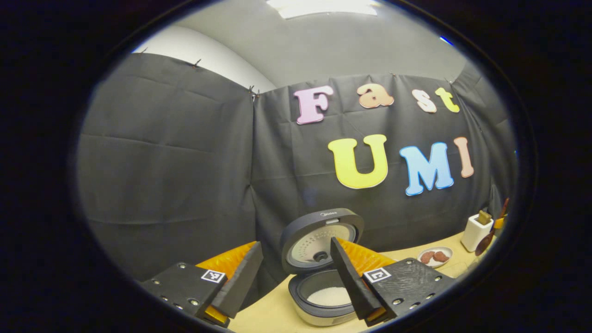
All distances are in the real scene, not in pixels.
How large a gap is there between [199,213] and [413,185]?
3.812 feet

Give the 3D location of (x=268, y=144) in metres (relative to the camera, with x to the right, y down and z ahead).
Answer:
(-0.192, -0.187, 1.014)

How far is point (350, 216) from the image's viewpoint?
30.2cm

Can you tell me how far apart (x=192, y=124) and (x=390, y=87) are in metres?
1.365

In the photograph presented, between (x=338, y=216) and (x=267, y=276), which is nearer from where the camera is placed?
(x=338, y=216)

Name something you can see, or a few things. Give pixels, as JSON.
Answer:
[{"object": "holder", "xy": [476, 232]}, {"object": "rice cooker", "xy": [319, 296]}, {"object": "plate", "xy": [434, 257]}]

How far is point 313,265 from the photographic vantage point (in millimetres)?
317

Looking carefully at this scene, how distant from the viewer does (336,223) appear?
298 millimetres

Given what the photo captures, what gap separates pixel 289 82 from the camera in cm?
290.5

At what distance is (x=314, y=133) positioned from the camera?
0.910 meters

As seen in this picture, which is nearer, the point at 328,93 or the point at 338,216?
the point at 338,216

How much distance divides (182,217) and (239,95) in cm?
115.1

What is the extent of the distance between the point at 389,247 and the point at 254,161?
1088 millimetres

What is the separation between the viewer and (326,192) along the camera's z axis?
800 millimetres

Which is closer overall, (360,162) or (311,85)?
(360,162)

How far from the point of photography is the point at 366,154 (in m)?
0.766

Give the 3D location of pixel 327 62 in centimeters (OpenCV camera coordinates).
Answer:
(60.6, -227.1, 207.4)

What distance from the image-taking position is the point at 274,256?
2.783 feet
